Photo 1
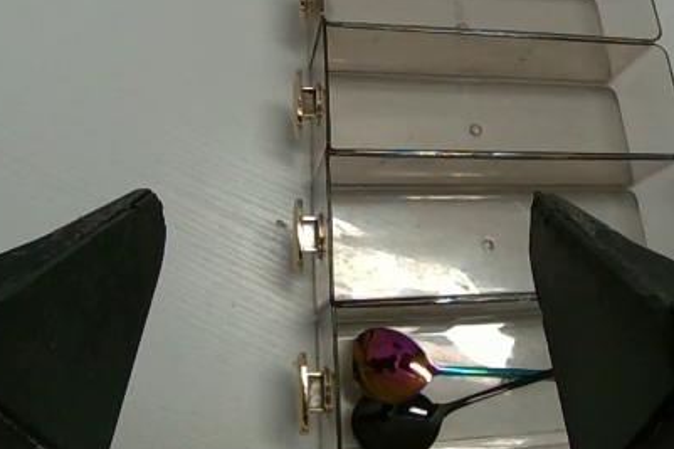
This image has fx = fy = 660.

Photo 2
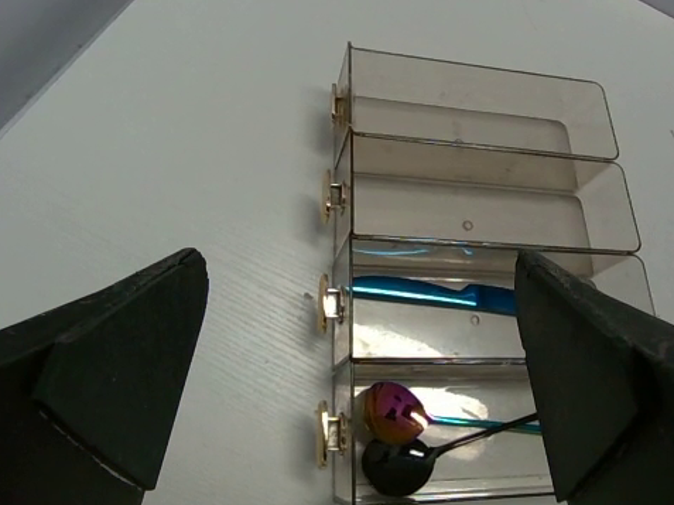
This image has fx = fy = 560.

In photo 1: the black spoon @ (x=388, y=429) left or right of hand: Right
